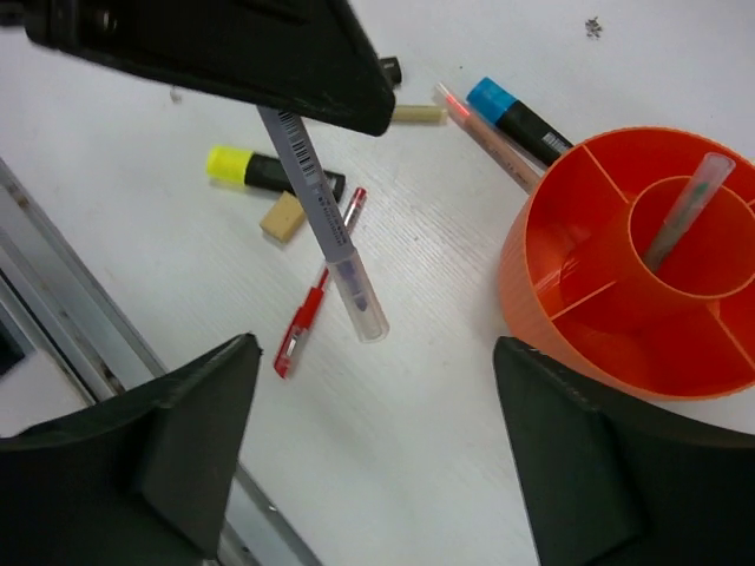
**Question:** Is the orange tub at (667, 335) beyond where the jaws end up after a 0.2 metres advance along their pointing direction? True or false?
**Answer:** False.

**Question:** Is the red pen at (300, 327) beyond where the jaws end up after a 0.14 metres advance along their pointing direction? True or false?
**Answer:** False.

